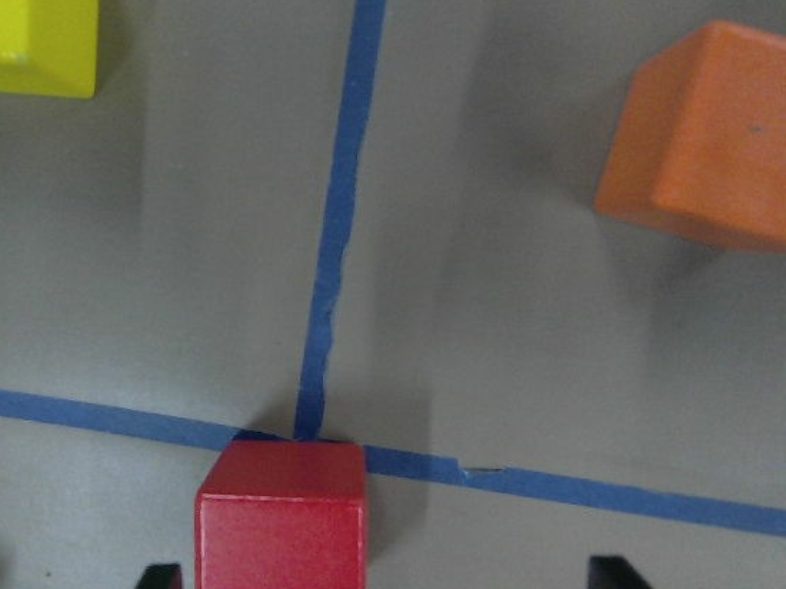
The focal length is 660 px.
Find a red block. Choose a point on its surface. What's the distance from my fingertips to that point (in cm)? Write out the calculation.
Where the fingertips would meet: pixel (380, 573), depth ~ 16.0 cm
Red block: pixel (279, 505), depth ~ 18.8 cm
Forward = object depth - fingertip depth = 18.8 - 16.0 = 2.8 cm
Right of the fingertips ~ -2.7 cm
Down from the fingertips ~ -0.9 cm
Distance = sqrt(forward**2 + right**2 + down**2) = sqrt(2.8**2 + (-2.7)**2 + (-0.9)**2) = 4.0 cm
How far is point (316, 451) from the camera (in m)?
0.225
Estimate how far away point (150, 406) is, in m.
0.236
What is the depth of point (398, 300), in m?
0.227
